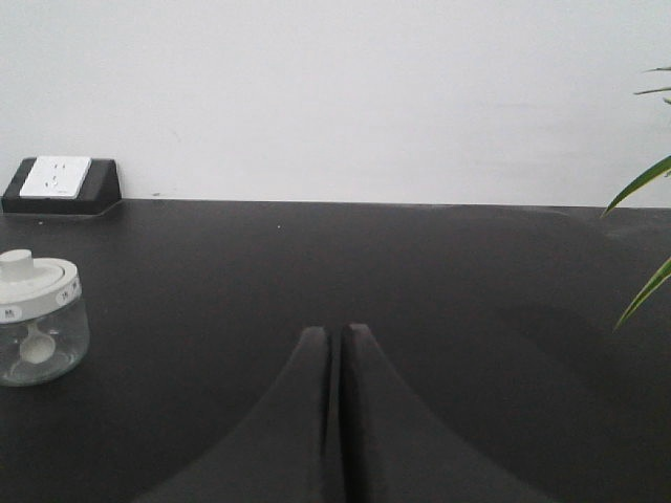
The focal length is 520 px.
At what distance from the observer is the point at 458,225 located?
2.529ft

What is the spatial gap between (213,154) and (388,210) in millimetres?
303

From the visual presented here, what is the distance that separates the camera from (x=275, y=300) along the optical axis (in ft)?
1.790

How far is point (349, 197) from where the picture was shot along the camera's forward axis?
87.3 centimetres

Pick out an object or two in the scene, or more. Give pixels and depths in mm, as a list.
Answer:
- glassware (37, 320): 379 mm

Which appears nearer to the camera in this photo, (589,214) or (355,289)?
(355,289)

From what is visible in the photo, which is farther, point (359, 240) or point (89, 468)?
point (359, 240)

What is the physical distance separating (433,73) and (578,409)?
1.837 feet

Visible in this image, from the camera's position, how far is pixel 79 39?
786 mm

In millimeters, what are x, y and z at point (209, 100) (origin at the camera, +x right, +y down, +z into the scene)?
(-199, -214, 816)

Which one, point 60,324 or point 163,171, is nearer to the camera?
point 60,324

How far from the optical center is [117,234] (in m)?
0.717

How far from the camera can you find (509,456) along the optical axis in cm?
34.5

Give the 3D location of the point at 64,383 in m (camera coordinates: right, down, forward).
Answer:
(-0.214, 0.118, 0.409)

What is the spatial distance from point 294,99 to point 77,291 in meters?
0.501

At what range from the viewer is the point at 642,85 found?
80.4cm

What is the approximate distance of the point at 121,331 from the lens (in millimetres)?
482

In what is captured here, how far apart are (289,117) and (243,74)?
0.096m
